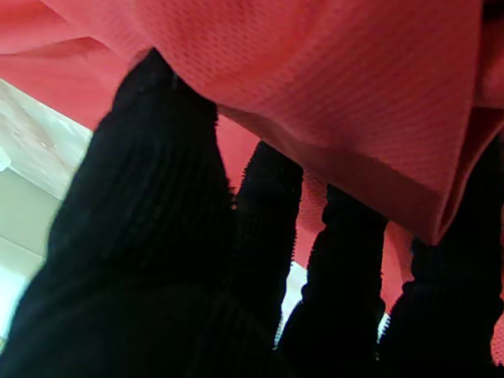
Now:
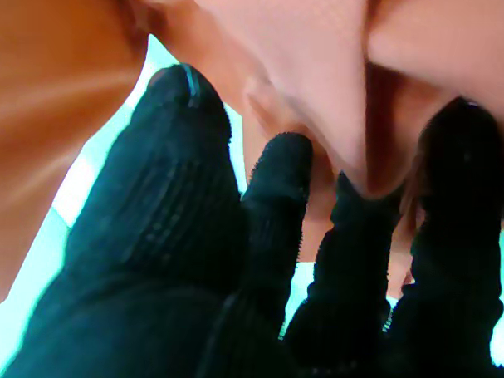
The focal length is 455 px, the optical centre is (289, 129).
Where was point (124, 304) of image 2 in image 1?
on the gripper
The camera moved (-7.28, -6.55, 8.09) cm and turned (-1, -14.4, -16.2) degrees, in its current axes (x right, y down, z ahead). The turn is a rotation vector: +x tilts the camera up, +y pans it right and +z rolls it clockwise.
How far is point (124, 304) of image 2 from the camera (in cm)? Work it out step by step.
Same point in image 1: it moves with the camera, so can't triangulate
Depth ≈ 5.4 cm
